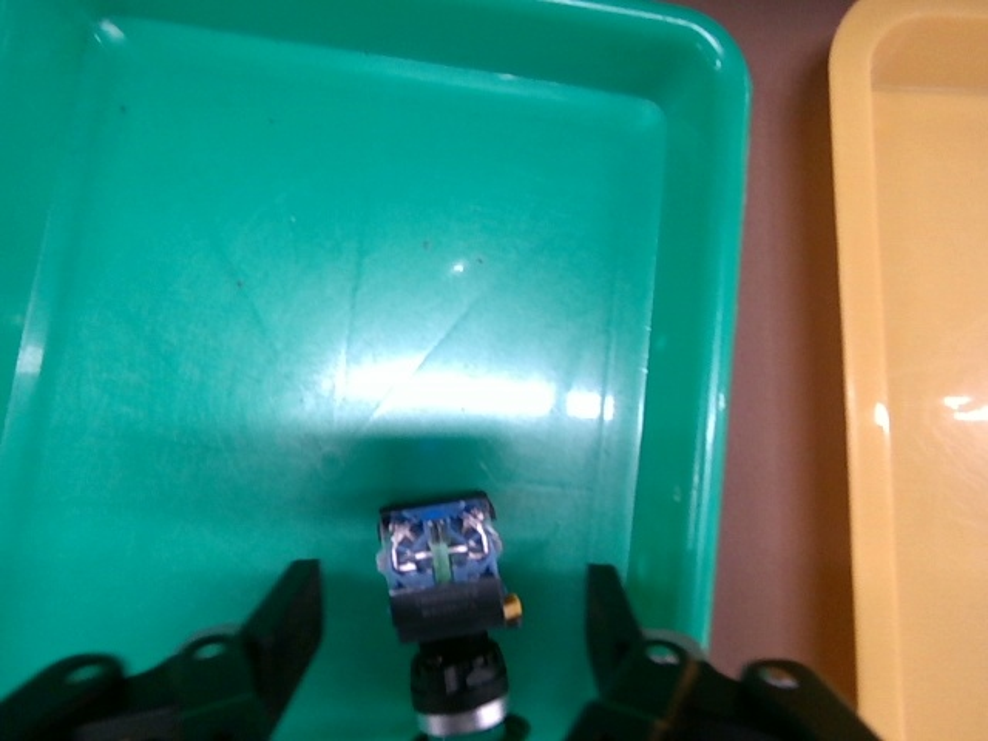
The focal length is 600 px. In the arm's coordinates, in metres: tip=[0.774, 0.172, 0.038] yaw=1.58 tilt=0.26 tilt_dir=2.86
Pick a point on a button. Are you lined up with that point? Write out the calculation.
Button: pixel (442, 562)
Where the gripper would land: (457, 583)
Gap right in the picture ≈ -0.005 m
Gap up in the picture ≈ 0.005 m
Picture right, in the arm's axes = (cos(yaw), sin(yaw)) = (cos(1.58), sin(1.58)) = (-0.009, 1.000)
Picture up, in the arm's axes = (-sin(yaw), cos(yaw)) = (-1.000, -0.009)
Move = gap right · picture right + gap up · picture up = -0.005 · (-0.009, 1.000) + 0.005 · (-1.000, -0.009) = (-0.005, -0.005) m
Goal = tip + move = (0.774, 0.172) + (-0.005, -0.005) = (0.769, 0.167) m
Distance to move = √((-0.005)² + (-0.005)²) = 0.007 m
Lined up (within 0.02 m)? 0.007 < 0.02, so yes
